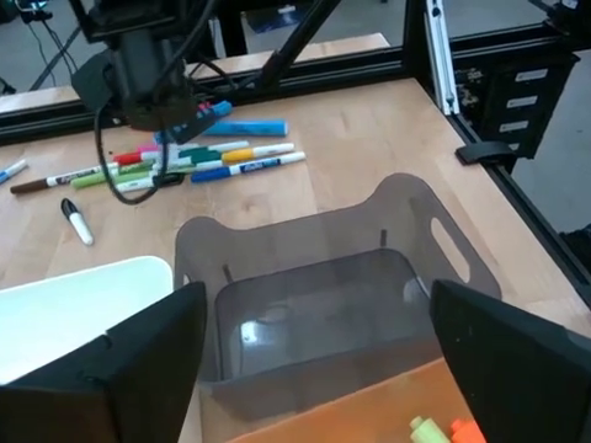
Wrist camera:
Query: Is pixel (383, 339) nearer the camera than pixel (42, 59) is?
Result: yes
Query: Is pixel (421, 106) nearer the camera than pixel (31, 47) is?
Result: yes
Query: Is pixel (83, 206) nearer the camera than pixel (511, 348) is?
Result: no
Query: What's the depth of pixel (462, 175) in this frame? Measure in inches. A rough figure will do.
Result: 17 in
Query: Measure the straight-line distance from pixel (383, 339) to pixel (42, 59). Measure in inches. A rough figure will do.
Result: 145 in
